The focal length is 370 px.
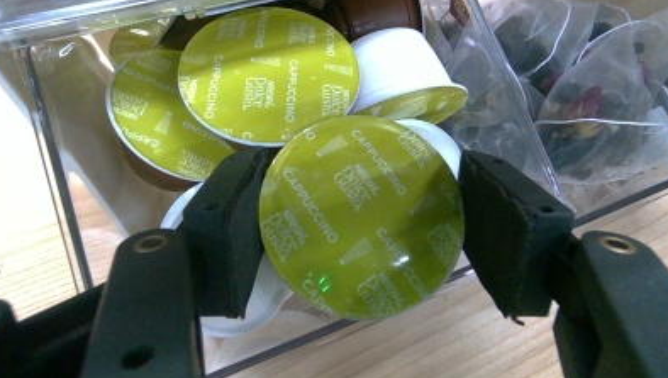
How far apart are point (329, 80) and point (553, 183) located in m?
0.084

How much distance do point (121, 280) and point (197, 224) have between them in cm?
1.5

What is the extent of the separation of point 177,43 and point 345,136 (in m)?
0.084

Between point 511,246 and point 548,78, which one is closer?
point 511,246

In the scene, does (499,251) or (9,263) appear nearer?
(499,251)

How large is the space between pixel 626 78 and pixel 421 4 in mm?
79

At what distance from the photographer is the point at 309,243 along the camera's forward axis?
8.0 centimetres

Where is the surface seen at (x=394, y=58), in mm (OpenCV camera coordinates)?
(20, -43, 119)

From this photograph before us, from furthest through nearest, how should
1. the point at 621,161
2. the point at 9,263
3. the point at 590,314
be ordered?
the point at 9,263 > the point at 621,161 > the point at 590,314

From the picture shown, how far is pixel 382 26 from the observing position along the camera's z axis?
0.128 metres

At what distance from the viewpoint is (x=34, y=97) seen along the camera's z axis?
0.089 meters

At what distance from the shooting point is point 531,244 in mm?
70

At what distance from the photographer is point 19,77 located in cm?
8.9

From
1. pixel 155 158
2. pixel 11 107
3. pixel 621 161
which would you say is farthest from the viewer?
pixel 11 107

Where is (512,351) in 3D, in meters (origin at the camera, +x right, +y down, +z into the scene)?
(0.077, 0.070, 0.158)

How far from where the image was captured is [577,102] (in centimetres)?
13.5

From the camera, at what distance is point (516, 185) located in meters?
0.079

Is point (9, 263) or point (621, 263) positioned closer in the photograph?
point (621, 263)

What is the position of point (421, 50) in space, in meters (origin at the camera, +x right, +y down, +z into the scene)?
(0.030, -0.047, 0.123)

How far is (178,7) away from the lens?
3.57 inches

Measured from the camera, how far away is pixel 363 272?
0.264 ft

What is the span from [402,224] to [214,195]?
1.63 inches

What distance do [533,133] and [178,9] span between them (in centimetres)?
12.4
